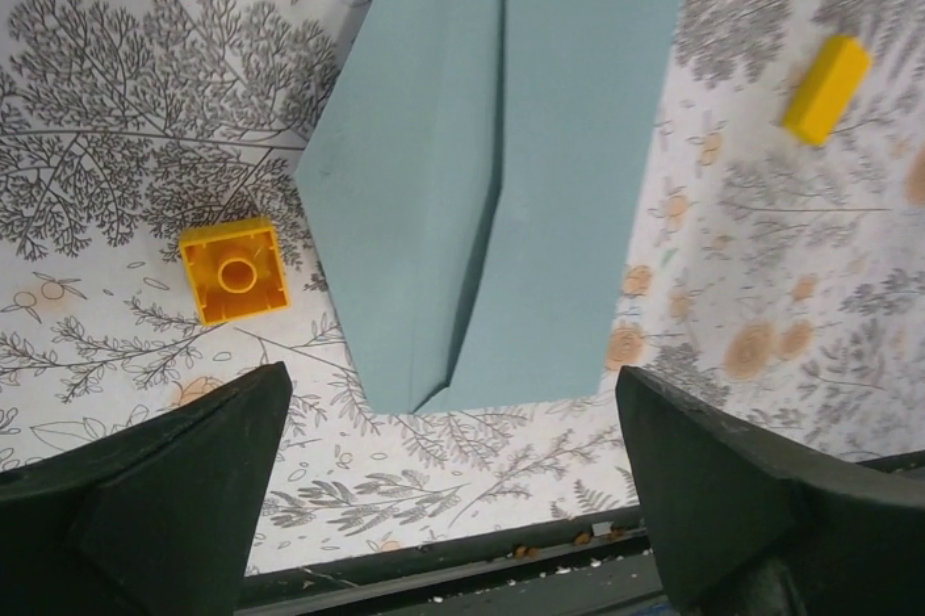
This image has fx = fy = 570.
i need the depth for the envelope roughly 9.6 inches
What's the actual width across the yellow block @ x=840, y=65? roughly 1.1 inches
